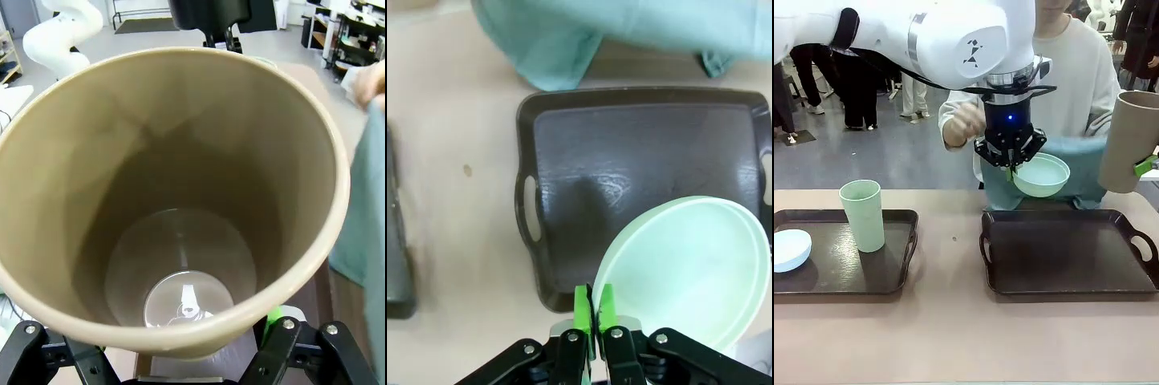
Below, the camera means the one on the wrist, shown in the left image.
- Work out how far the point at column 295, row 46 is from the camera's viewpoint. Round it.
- In camera coordinates, the point at column 295, row 46 has a depth of 3.1 meters.
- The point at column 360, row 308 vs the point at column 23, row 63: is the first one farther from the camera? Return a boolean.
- false
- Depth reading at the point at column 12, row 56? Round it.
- The range from the camera to the point at column 12, row 56 is 2.8 meters.
